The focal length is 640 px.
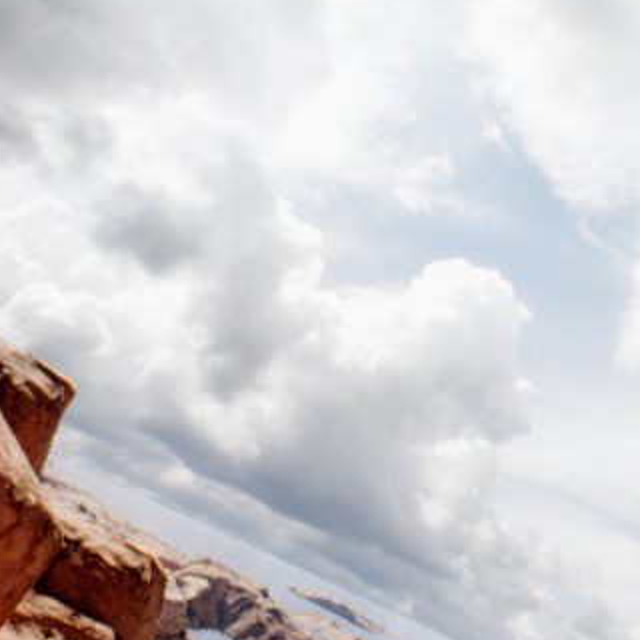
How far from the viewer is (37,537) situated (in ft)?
111

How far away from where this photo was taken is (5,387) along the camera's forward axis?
127 feet

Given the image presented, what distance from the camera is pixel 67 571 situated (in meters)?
50.0

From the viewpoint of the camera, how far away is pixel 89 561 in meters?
51.0

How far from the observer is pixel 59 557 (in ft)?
164

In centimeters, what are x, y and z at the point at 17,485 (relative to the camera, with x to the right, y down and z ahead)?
(-1411, 731, 3296)

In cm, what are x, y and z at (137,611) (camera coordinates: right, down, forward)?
(-1348, 2123, 5348)

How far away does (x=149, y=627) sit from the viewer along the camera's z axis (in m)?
56.7

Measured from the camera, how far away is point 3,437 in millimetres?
34377

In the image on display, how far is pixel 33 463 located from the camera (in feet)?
137

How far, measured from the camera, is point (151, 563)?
187ft
